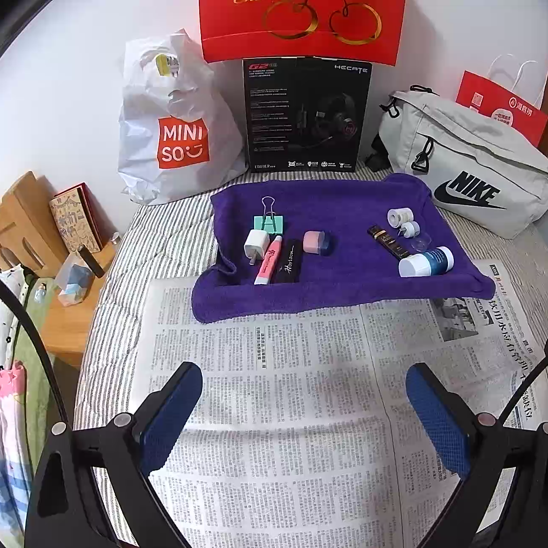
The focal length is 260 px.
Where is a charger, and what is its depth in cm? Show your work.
Pixel: (254, 244)
Endpoints: (249, 262), (262, 230)
Size in pixels = √((262 − 249)² + (262 − 230)²) = 35 px
Actual size ≈ 4.5 cm
Depth = focal length × actual size ÷ size in pixels = 260 × 4.5 ÷ 35 = 33.4 cm
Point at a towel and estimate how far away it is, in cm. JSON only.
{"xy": [342, 269], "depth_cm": 33.0}
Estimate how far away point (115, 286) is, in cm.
31.6
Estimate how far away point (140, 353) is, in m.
0.257
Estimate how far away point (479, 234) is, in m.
0.400
